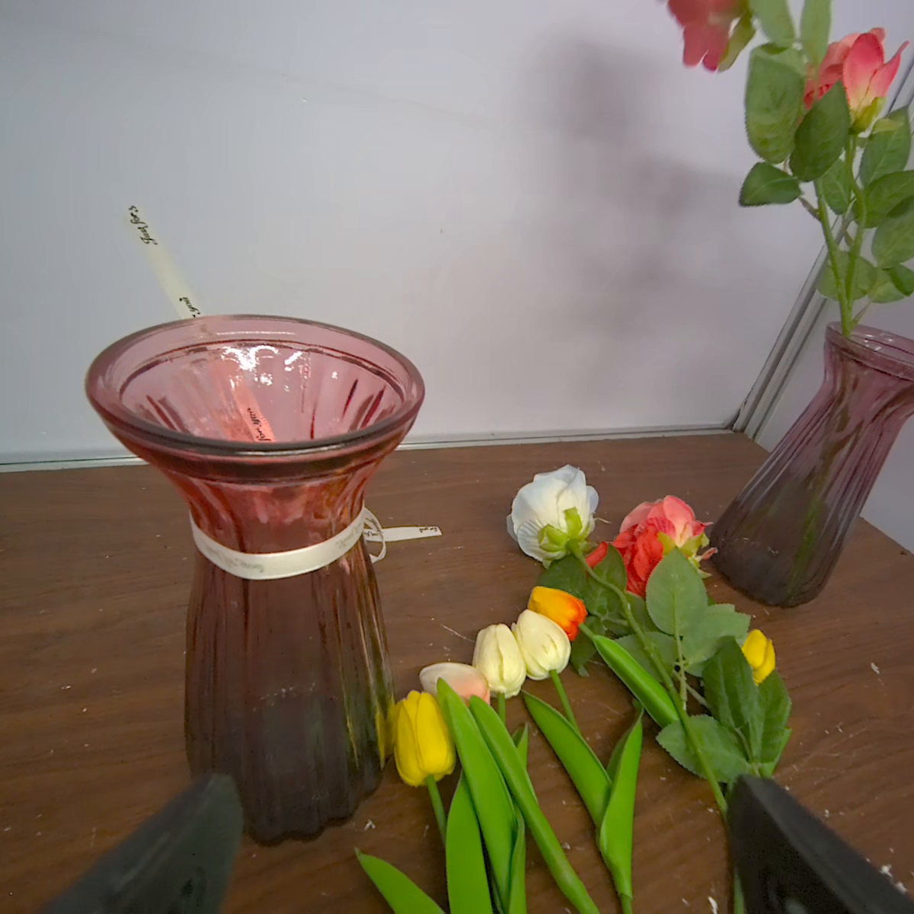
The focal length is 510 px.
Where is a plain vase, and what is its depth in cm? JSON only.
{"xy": [265, 407], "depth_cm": 19.3}
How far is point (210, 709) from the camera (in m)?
0.210
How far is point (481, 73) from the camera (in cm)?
42.5
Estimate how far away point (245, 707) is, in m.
0.203
